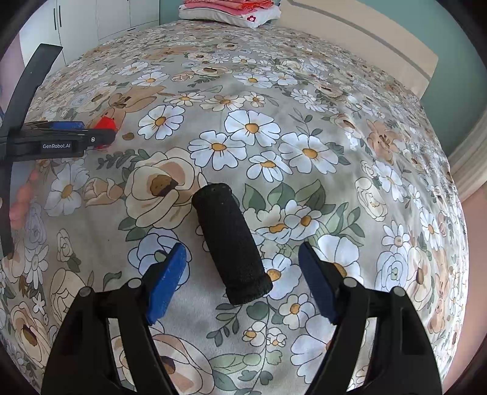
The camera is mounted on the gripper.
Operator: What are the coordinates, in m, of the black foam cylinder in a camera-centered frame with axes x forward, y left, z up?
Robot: 0.117, 0.007, -0.028
